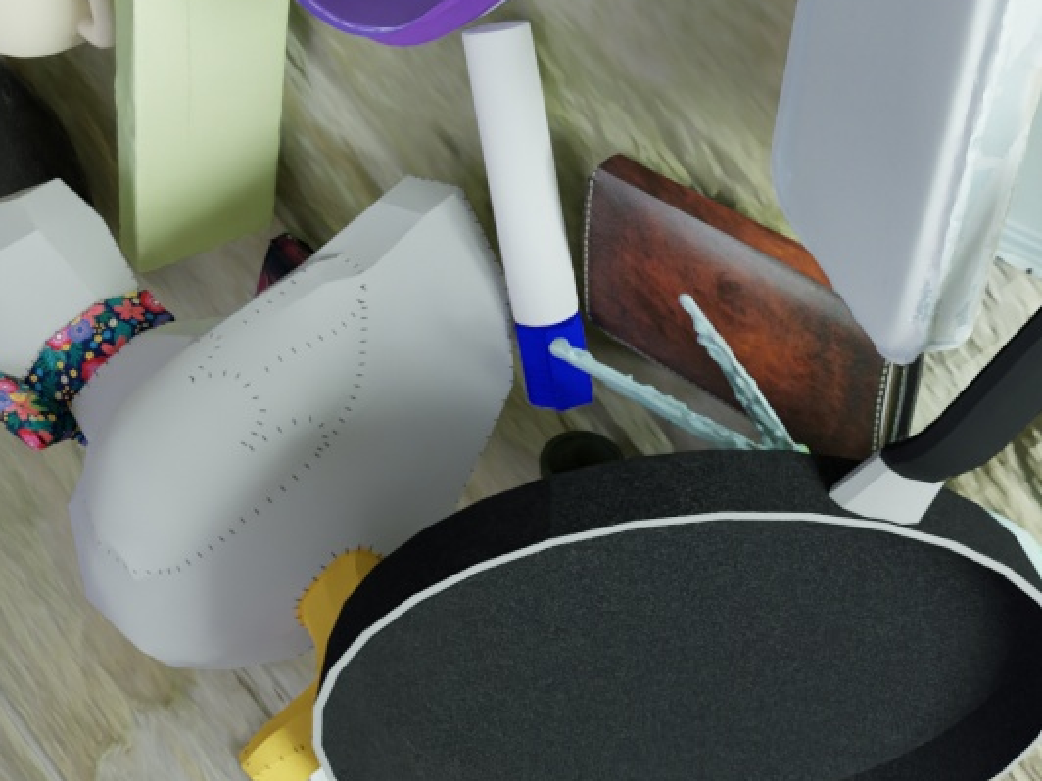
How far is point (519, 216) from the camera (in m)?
0.608
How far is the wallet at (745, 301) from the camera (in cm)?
58.2
